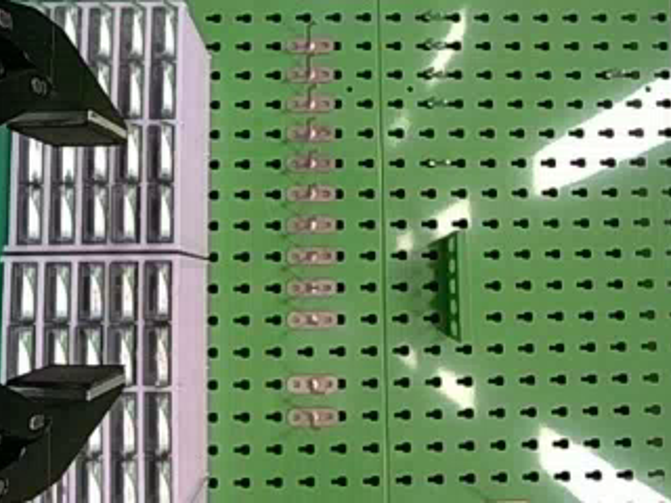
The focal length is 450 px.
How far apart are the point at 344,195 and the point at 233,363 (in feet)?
1.042

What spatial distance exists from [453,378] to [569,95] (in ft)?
1.647

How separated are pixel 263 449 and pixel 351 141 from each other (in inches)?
19.93

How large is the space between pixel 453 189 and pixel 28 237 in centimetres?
61.1

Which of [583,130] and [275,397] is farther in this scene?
[583,130]

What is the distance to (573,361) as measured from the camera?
0.722 metres

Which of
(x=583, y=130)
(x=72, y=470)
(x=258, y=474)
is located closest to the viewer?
(x=72, y=470)

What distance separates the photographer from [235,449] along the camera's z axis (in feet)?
2.277

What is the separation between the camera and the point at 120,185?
0.561m

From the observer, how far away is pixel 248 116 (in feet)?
2.411

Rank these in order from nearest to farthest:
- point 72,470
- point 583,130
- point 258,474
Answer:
point 72,470 → point 258,474 → point 583,130

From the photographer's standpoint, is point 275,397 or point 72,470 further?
point 275,397

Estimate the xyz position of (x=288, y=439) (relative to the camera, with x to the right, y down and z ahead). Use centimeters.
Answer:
(-7.3, 29.1, 69.5)

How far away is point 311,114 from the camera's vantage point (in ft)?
2.426

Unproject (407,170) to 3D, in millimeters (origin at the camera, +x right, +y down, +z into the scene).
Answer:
(116, -130, 737)

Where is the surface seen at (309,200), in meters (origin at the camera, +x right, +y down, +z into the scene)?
(-0.042, -0.082, 0.726)

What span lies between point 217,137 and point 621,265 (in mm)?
689

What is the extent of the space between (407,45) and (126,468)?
2.438ft

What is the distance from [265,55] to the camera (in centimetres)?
74.5

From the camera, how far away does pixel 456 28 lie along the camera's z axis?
0.759 meters

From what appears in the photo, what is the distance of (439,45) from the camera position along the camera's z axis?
76.2 centimetres

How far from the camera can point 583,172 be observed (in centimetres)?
74.8
